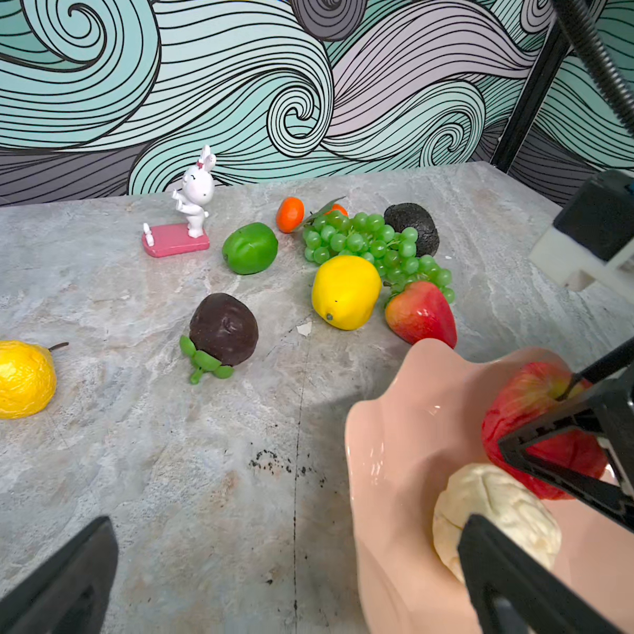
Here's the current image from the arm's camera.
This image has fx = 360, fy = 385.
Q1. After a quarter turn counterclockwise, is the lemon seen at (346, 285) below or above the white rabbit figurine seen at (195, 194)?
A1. above

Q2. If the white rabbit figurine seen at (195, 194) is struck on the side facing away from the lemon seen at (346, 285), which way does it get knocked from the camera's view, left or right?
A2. right

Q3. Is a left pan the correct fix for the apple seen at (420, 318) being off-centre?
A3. no

